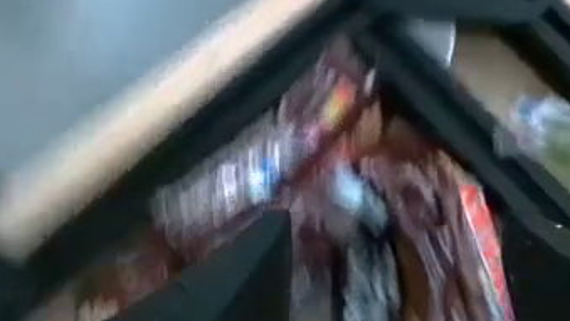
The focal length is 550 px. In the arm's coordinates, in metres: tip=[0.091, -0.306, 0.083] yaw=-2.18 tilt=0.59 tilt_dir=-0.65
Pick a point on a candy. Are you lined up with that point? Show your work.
Candy: pixel (369, 214)
Where the gripper would land: (377, 244)
Gap right in the image: about -0.003 m
Gap up in the image: about 0.010 m
Image right, in the arm's axes = (cos(yaw), sin(yaw)) = (cos(-2.18), sin(-2.18)) = (-0.572, -0.820)
Image up, in the arm's axes = (-sin(yaw), cos(yaw)) = (0.820, -0.572)
Move = gap right * image right + gap up * image up = -0.003 * (-0.572, -0.820) + 0.010 * (0.820, -0.572) = (0.010, -0.003) m
Goal = tip + move = (0.091, -0.306) + (0.010, -0.003) = (0.101, -0.309) m
Distance to move = sqrt(0.010^2 + (-0.003)^2) = 0.010 m
Lined up (within 0.02 m)? 0.010 < 0.02, so yes
